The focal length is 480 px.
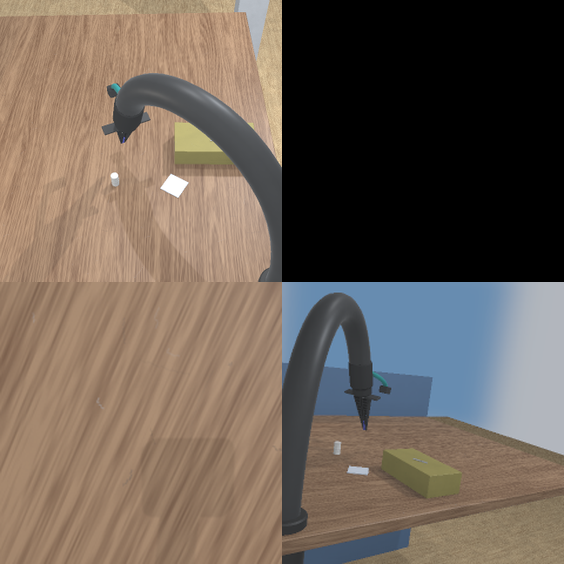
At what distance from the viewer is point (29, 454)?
21.7 centimetres

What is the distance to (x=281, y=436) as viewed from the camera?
0.628 ft

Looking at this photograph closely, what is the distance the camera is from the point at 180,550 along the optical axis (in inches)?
8.14

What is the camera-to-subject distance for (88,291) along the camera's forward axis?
0.204 meters

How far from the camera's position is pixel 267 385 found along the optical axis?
7.50 inches
